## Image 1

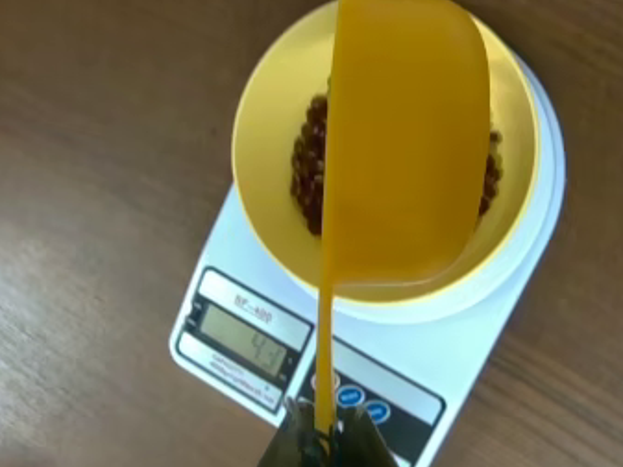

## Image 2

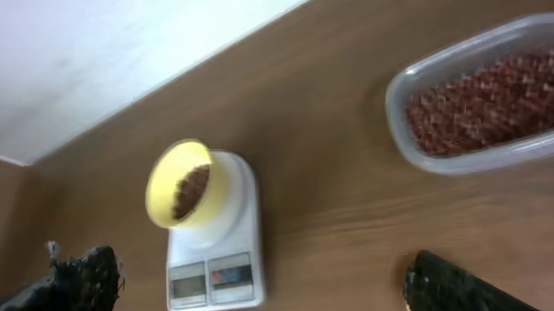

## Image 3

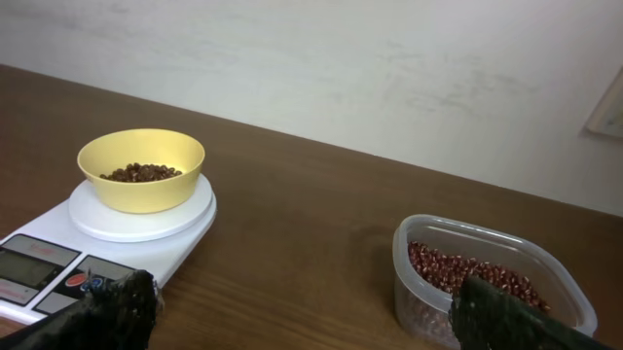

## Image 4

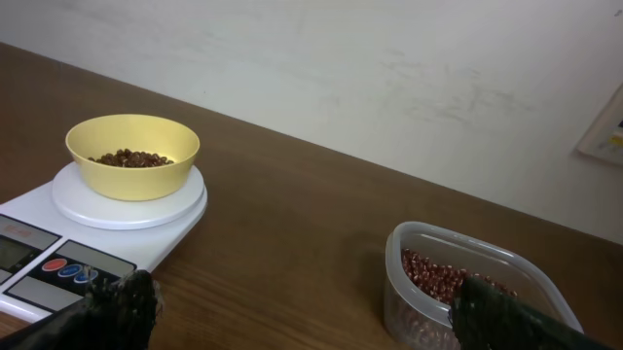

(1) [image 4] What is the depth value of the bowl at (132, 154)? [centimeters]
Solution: 35.8 cm
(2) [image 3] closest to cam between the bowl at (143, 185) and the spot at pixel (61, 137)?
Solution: The bowl at (143, 185)
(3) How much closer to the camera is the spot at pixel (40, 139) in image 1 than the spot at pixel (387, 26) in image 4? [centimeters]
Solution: 13.9 cm
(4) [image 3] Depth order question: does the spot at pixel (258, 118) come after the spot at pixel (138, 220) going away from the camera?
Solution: Yes
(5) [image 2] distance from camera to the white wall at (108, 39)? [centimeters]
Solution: 58.9 cm
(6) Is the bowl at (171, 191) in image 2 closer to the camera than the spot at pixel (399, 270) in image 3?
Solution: No
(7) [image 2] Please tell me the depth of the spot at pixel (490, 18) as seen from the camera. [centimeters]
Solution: 36.5 cm
